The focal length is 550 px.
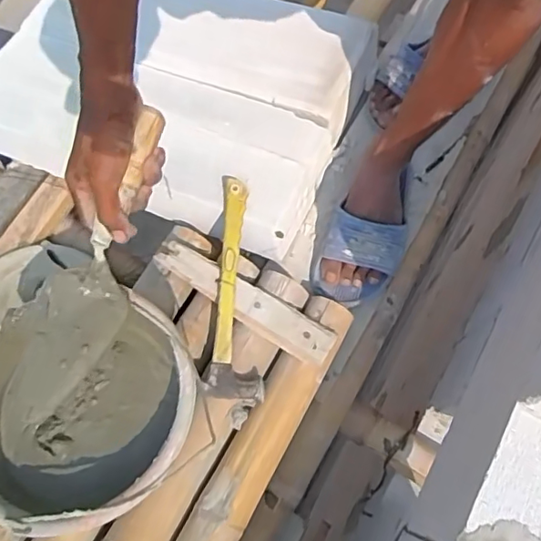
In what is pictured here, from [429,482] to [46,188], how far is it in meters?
0.744

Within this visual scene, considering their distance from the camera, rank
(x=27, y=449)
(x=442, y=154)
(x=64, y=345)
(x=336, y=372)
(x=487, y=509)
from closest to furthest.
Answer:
(x=487, y=509)
(x=64, y=345)
(x=27, y=449)
(x=336, y=372)
(x=442, y=154)

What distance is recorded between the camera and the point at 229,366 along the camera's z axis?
68.2 centimetres

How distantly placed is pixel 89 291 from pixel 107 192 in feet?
0.383

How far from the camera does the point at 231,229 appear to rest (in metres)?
0.718

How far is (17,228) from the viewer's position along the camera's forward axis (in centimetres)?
90.8

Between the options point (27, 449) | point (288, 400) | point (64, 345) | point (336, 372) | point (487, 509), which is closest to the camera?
point (487, 509)

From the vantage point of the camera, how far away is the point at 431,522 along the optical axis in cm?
54.5

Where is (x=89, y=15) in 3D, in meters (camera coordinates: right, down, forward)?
(-0.133, -0.188, 0.405)

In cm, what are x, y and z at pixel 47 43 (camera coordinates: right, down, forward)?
(-37.2, -37.9, 91.7)

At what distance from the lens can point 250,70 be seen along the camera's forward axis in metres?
0.845

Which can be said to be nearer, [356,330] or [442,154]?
[356,330]

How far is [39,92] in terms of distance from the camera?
2.963 feet

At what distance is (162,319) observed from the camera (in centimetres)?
57.7

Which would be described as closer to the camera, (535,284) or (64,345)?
(64,345)

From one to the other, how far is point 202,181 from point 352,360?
12.77 inches

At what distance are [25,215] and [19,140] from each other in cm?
12.1

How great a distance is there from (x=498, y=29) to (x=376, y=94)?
0.369 m

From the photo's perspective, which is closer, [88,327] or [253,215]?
[88,327]

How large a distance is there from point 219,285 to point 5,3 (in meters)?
1.870

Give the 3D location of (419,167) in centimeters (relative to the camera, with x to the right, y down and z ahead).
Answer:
(23.1, -16.0, 85.1)

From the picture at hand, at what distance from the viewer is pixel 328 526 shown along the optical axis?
1.207 metres

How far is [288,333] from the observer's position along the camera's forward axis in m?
0.697
